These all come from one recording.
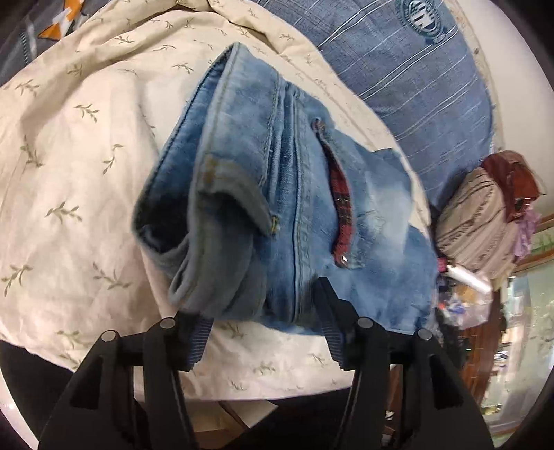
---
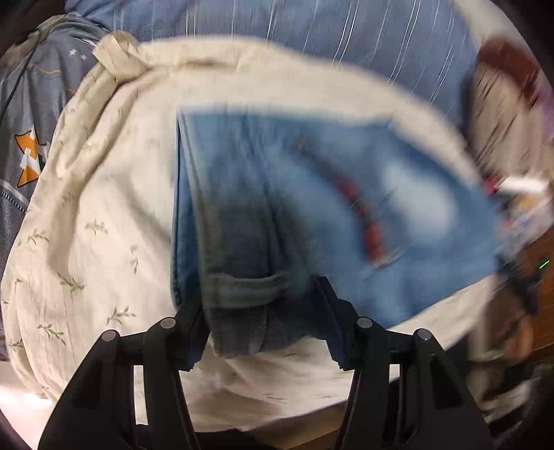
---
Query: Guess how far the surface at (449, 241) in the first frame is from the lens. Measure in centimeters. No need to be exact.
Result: 51 centimeters
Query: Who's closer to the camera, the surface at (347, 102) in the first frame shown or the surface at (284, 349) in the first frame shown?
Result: the surface at (284, 349) in the first frame shown
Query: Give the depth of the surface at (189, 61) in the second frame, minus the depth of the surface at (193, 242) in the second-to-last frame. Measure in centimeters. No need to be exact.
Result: 17 centimeters
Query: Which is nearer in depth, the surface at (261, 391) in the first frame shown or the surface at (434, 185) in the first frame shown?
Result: the surface at (261, 391) in the first frame shown
